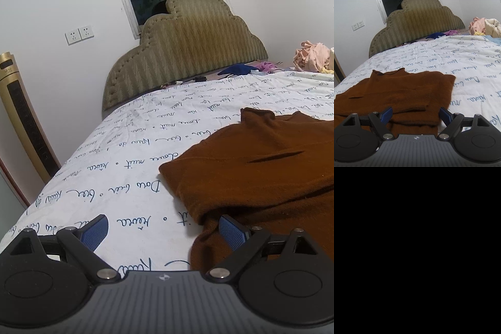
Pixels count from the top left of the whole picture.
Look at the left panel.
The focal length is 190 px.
From the lens, the brown knit sweater located at 281,180 is about 20.9 centimetres away.
The depth of the padded headboard located at 186,56 is 129.5 centimetres.
Looking through the camera, the point at 157,87 is about 125.0 centimetres away.
The camera depth at the gold tower appliance located at 22,115 is 67.7 centimetres.
Checking the point at 157,51 against the point at 82,60, the farther from the camera turns out to be the point at 157,51.
